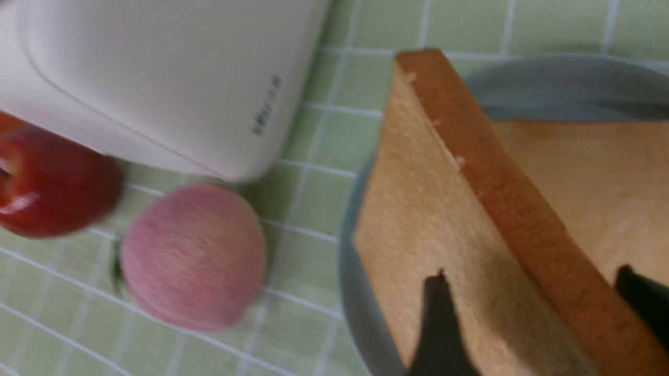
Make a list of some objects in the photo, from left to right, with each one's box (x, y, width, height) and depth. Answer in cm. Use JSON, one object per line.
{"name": "red apple", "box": [0, 123, 122, 115], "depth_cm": 30.0}
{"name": "white toaster", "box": [0, 0, 329, 182], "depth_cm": 22.2}
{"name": "pink peach", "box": [120, 184, 146, 148], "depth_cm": 23.2}
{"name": "gray plate", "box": [339, 55, 330, 321], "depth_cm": 23.4}

